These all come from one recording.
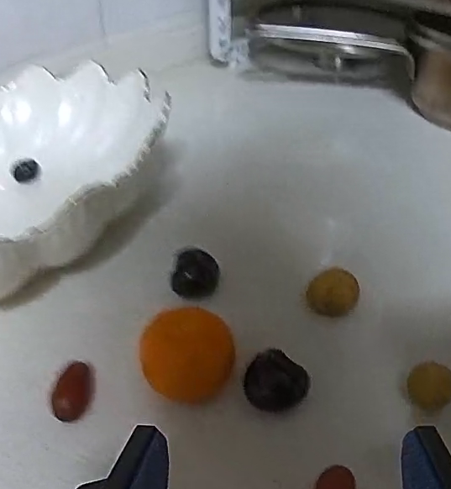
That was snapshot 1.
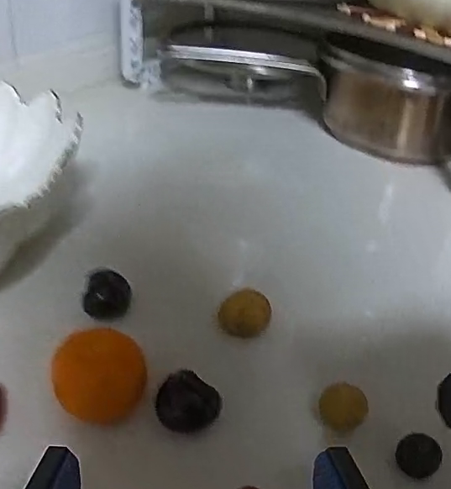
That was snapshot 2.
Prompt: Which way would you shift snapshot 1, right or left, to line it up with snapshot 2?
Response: left

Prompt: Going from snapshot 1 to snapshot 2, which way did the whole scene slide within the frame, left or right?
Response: left

